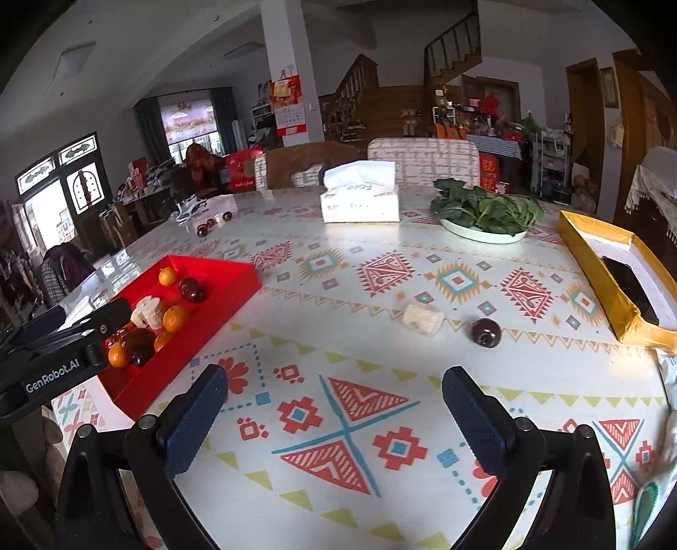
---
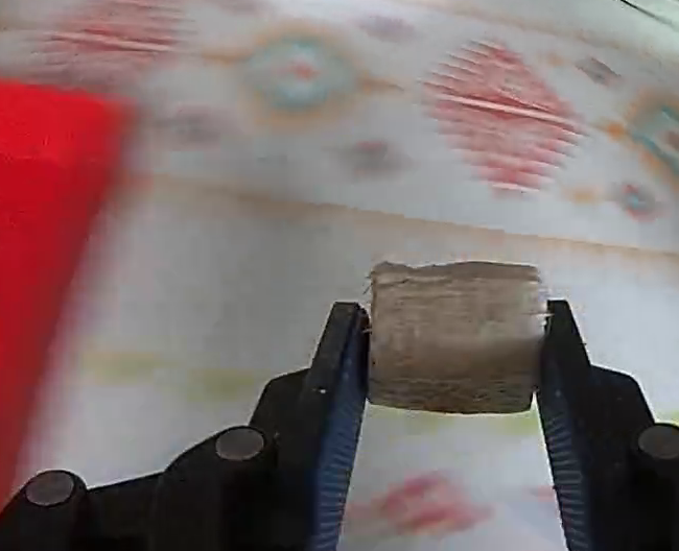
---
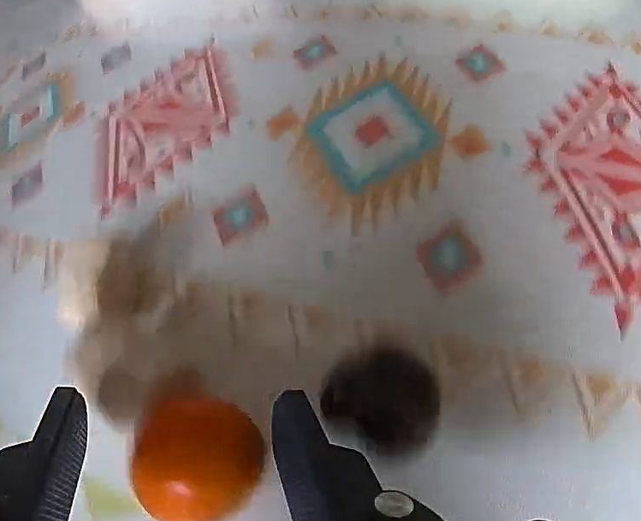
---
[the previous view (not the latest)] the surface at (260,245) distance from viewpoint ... 9 inches
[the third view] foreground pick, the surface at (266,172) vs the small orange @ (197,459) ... the small orange @ (197,459)
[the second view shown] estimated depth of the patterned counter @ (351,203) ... 9 inches
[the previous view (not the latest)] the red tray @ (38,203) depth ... 8 inches
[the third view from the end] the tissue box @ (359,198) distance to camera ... 17 inches
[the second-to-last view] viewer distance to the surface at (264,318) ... 8 inches
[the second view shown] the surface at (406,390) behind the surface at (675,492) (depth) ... 2 inches
